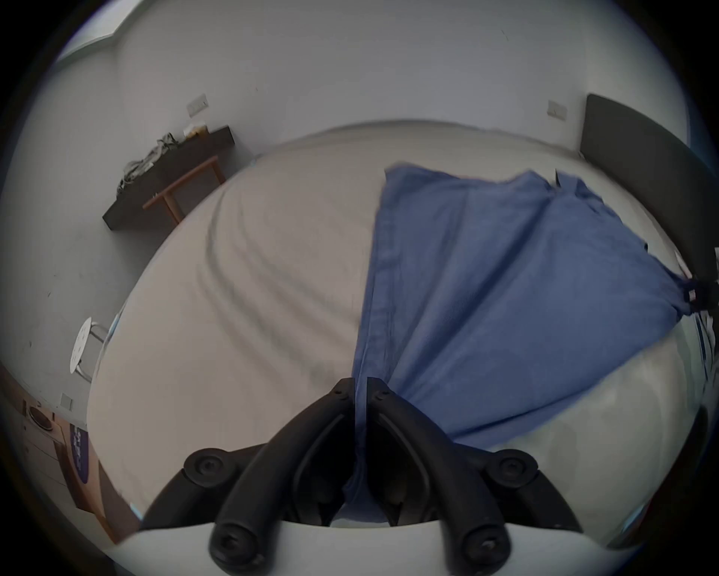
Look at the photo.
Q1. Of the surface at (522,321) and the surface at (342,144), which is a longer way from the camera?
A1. The surface at (342,144)

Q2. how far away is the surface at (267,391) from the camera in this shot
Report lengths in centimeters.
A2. 16.7 centimetres

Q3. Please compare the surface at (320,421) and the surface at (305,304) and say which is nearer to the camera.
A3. The surface at (320,421)

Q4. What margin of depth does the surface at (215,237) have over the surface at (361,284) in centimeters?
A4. 13.8 centimetres

